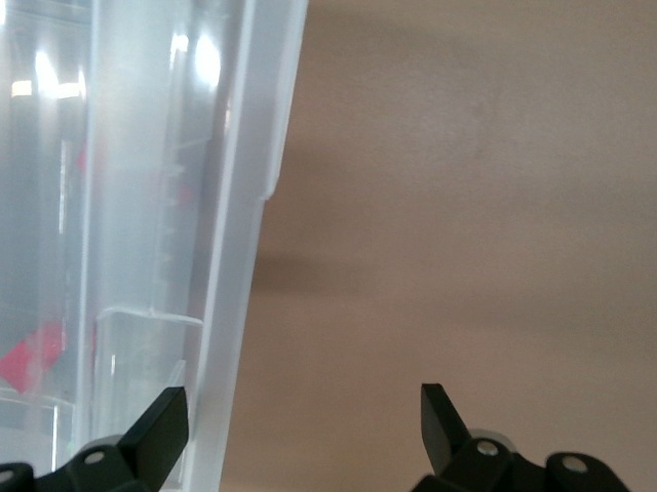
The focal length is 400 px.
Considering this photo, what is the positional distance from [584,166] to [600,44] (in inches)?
3.33

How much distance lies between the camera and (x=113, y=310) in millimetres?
273

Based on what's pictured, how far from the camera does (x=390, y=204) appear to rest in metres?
0.308

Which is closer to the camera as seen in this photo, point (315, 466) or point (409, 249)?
point (409, 249)

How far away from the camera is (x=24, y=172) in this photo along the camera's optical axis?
275 mm

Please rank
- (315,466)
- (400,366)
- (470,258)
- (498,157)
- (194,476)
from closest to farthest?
(194,476) → (498,157) → (470,258) → (400,366) → (315,466)

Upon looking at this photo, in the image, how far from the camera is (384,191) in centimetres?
30.5

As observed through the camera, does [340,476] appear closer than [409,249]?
No

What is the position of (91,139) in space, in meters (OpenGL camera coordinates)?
(-0.161, 0.073, -0.266)

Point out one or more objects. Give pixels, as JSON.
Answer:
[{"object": "clear box", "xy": [241, 256]}]

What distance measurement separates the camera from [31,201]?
0.918 feet

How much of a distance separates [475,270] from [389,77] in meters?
0.164

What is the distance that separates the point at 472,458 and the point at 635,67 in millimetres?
315

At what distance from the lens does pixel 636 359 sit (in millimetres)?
345

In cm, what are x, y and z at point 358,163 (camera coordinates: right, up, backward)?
(2.1, 6.3, -29.9)

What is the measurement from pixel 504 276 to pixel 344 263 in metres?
0.132

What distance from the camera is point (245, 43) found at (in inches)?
6.25

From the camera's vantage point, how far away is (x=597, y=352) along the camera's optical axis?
343 millimetres
